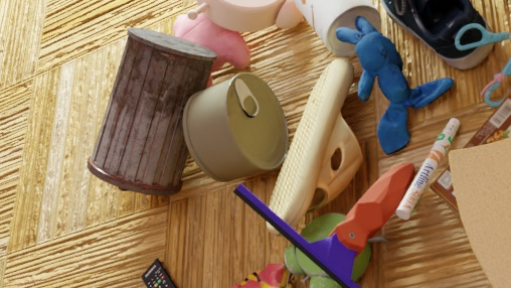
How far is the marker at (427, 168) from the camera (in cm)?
102.8
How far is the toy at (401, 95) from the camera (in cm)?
110.6
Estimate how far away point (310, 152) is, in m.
1.077
